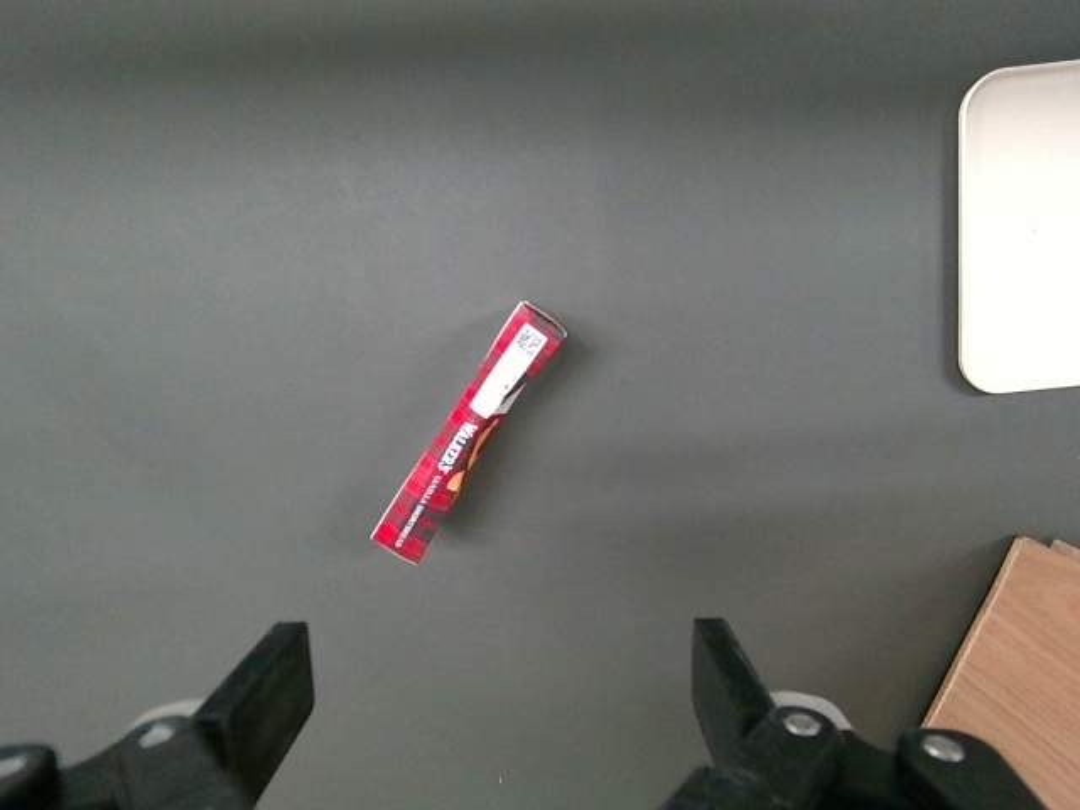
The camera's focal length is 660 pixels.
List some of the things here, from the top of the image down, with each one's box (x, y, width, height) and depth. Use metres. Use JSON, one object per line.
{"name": "white plastic tray", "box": [958, 61, 122, 332], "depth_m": 0.529}
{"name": "red plaid box", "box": [371, 302, 196, 262], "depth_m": 0.479}

